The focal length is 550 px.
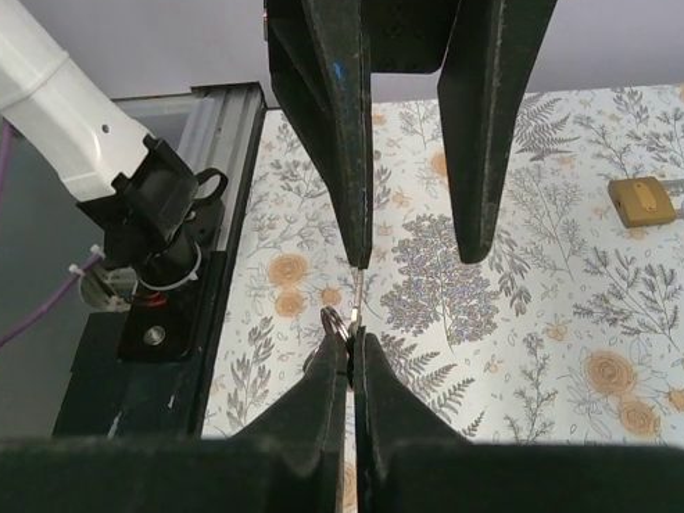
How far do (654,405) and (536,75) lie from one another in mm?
454

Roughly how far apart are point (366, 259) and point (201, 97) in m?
0.66

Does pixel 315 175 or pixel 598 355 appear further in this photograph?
pixel 315 175

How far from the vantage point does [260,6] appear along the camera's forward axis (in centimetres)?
65.5

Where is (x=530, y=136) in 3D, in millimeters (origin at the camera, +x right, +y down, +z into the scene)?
(215, -136, 617)

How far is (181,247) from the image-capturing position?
20.08 inches

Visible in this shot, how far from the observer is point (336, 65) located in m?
0.13

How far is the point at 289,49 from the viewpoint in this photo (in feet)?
0.55

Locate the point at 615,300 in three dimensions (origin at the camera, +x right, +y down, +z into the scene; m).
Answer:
(0.242, 0.039, 0.473)

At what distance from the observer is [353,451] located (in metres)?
0.07

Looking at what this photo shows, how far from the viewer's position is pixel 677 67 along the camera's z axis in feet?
2.23

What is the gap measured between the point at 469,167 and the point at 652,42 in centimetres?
65.3

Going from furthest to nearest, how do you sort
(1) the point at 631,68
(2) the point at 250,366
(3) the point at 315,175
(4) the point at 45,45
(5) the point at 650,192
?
(1) the point at 631,68 → (3) the point at 315,175 → (5) the point at 650,192 → (2) the point at 250,366 → (4) the point at 45,45

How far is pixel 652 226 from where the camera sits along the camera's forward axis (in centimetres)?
51.8

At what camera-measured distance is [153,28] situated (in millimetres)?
685

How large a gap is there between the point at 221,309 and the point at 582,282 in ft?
1.11

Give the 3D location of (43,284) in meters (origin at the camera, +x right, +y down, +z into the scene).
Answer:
(-0.310, 0.030, 0.572)

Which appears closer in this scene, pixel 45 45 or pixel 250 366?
pixel 45 45

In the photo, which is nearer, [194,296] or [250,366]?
[250,366]

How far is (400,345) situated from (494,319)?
87mm

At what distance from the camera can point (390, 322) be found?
1.604 feet

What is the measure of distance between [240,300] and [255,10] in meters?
0.36

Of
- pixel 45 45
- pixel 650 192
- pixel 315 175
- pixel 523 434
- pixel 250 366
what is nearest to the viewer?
pixel 45 45
